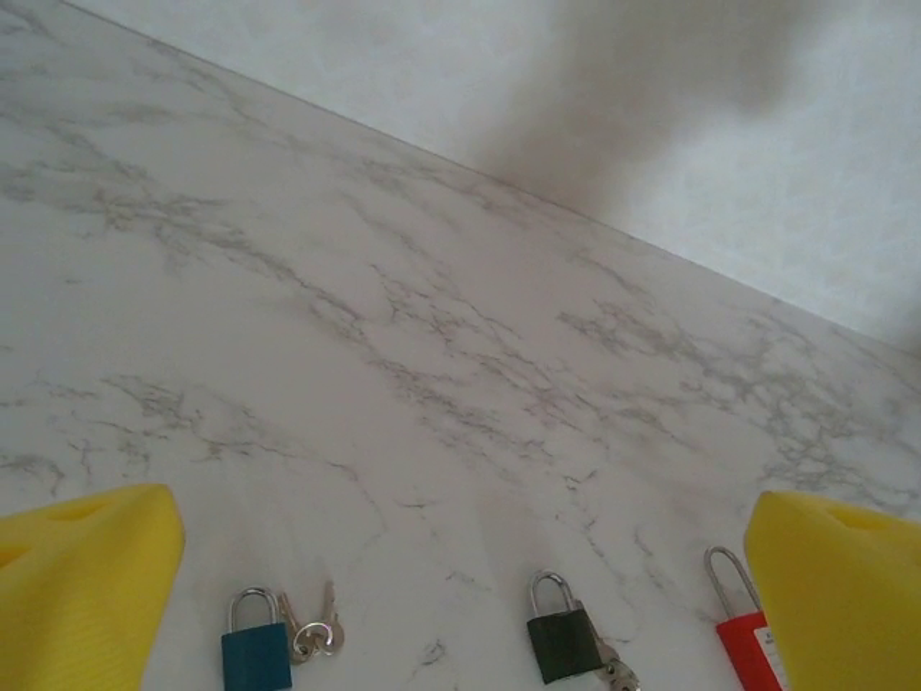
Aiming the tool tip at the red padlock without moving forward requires 156mm to the right and 222mm down.
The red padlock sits 309mm from the camera.
